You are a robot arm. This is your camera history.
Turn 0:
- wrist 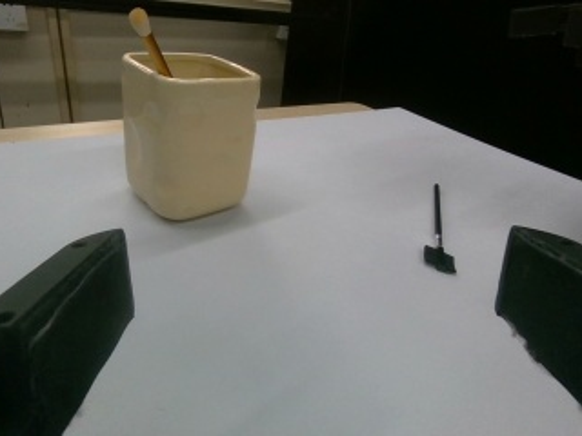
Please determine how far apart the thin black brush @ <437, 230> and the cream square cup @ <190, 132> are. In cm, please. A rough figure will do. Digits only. 23
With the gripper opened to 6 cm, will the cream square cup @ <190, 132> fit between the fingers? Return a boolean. false
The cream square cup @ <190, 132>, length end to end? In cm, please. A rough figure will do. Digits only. 14
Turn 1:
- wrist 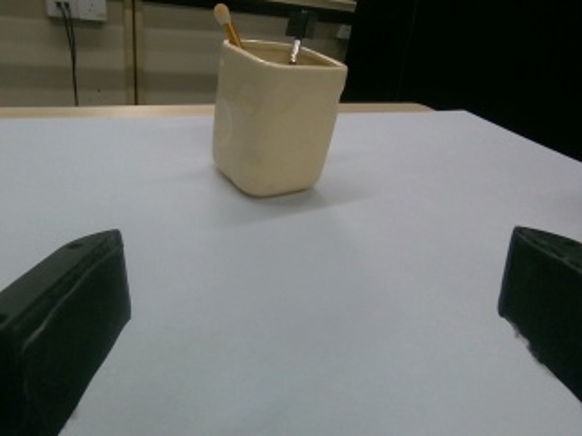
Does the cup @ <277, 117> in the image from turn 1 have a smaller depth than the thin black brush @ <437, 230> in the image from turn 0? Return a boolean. true
